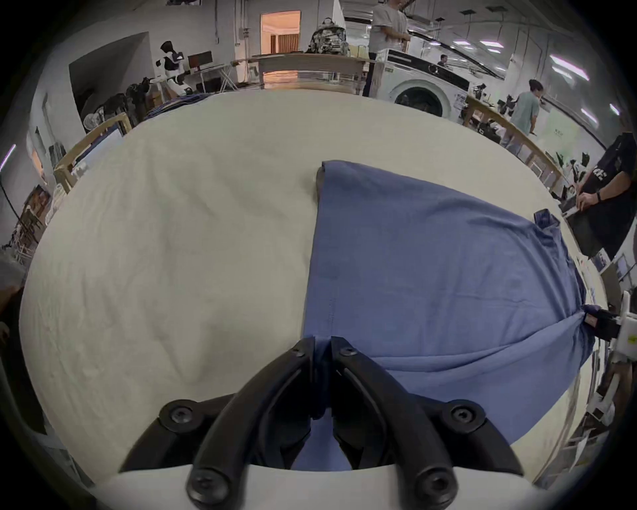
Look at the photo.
Depth of the surface at (423, 115) from the viewer? Answer in mm. Format: JSON
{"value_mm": 502}
Work out how far the surface at (181, 113) is from the surface at (326, 95). Answer in mm. Format: JSON
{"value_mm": 487}
Checking: how far is the surface at (326, 95) from my camera right now? Answer in mm. Format: JSON
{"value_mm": 498}
I'd like to know the distance between the surface at (423, 115) and the surface at (475, 166). Answer in mm. Format: JSON
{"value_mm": 364}
Figure out the depth difference between the surface at (421, 119) and the closer surface at (475, 166)
Answer in mm. Format: JSON
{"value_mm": 142}
For this image, is the surface at (181, 113) less than 200 mm away from the camera? Format: JSON
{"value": false}
